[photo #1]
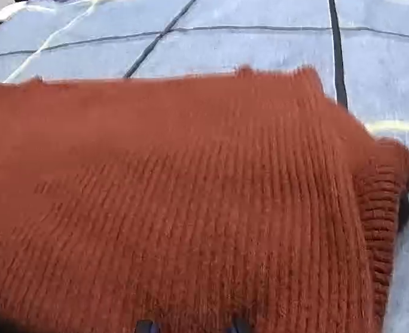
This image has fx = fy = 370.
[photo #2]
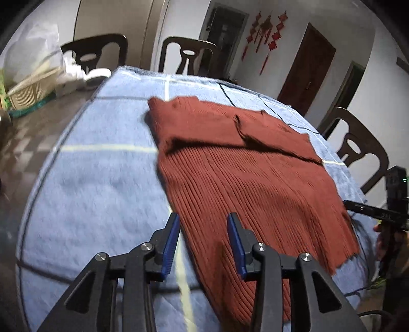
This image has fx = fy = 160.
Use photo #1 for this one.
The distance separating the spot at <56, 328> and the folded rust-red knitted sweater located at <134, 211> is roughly 5.7 cm.
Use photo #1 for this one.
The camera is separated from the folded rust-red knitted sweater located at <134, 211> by 15.0 cm.
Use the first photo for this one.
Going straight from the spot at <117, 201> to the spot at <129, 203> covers 0.6 cm.
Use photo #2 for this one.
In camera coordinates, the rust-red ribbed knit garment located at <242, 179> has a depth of 17.4 cm.
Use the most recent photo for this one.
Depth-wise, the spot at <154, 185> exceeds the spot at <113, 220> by 3.7 cm.
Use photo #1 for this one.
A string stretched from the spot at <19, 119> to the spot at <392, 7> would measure 39.7 cm.
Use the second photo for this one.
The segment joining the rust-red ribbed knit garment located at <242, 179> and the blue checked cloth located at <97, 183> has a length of 15.8 cm.
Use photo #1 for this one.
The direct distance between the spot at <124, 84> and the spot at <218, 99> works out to 8.5 cm.
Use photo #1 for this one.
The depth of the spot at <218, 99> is 22.2 cm.
